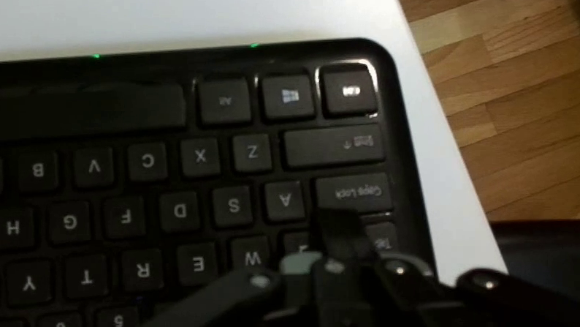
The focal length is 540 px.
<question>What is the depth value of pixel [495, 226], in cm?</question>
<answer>29.1 centimeters</answer>
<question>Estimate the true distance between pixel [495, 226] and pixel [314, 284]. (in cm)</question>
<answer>19.7 centimeters</answer>
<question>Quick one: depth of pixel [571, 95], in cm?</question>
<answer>110.4 centimeters</answer>
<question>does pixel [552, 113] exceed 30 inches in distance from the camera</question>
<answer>yep</answer>
